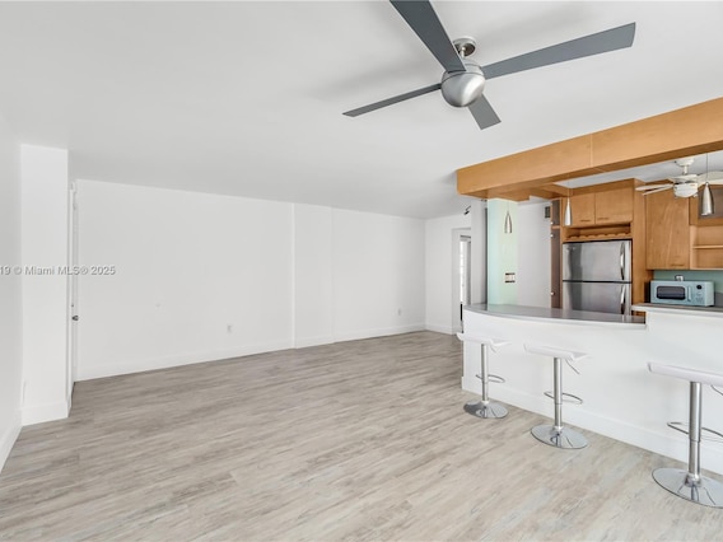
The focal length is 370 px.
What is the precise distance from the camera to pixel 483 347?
12.3 feet

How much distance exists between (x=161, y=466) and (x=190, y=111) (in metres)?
2.56

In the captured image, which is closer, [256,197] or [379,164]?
[379,164]

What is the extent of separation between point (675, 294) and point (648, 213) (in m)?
1.11

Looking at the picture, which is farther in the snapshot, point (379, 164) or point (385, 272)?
point (385, 272)

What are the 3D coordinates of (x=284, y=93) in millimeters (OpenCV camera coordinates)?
(-496, -1141, 2384)

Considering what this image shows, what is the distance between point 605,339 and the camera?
322cm

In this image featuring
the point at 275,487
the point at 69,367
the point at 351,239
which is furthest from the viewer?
the point at 351,239

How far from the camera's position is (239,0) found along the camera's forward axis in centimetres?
156

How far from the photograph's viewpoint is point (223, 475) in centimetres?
256

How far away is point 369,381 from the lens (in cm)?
464

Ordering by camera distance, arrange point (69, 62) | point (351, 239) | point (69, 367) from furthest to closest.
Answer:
point (351, 239)
point (69, 367)
point (69, 62)

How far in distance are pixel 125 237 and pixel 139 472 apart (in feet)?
11.1

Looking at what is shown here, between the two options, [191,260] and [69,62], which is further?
[191,260]

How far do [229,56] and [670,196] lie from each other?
5.42m

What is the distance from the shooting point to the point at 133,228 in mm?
4982

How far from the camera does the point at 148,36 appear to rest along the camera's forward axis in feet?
5.88

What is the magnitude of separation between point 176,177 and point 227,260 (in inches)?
61.3

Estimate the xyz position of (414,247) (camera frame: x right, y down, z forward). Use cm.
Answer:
(115, -51, 815)

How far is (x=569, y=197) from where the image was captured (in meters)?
5.39

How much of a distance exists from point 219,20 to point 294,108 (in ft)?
3.10

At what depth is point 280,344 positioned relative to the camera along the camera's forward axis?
6294 mm

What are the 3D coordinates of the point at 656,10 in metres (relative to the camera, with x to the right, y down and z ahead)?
(1.28, -1.13, 1.62)
